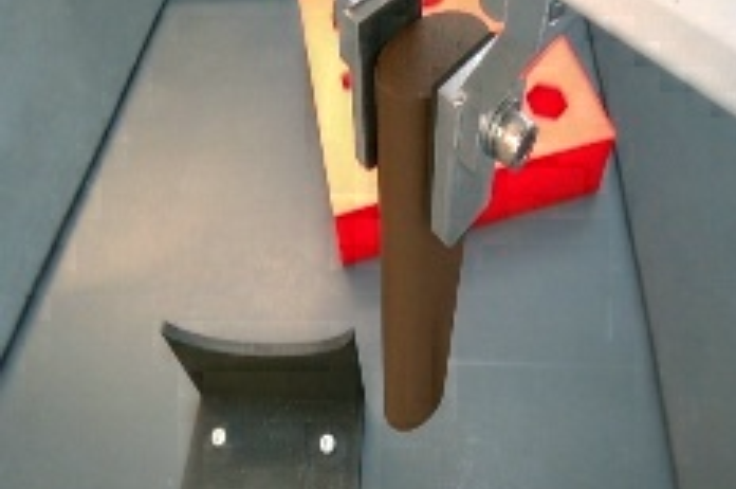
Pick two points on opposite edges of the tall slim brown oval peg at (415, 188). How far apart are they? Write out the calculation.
True size ~ 15.2 cm
Edge pixels: (389, 422), (435, 18)
Size in pixels = sqrt((435 - 389)**2 + (422 - 18)**2) = 407 px
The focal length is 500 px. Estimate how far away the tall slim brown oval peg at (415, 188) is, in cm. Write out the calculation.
Depth = focal length * true size / size in pixels = 500 * 15.2 / 407 = 18.7 cm
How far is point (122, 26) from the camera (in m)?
0.54
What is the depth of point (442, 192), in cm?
13.6
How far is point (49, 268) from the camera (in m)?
0.42
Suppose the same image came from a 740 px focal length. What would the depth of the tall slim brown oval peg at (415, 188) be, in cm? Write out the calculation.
Depth = focal length * true size / size in pixels = 740 * 15.2 / 407 = 27.6 cm
